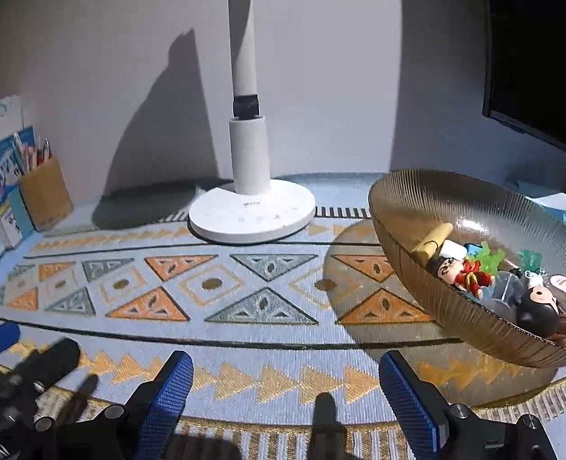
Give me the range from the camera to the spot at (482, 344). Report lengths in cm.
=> 11.5 cm
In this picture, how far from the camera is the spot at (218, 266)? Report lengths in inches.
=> 10.0 in
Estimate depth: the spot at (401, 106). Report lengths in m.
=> 0.356 m
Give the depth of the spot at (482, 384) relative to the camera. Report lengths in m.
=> 0.130 m
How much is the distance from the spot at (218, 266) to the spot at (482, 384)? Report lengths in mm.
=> 244 mm
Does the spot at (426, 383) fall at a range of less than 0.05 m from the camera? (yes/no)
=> no
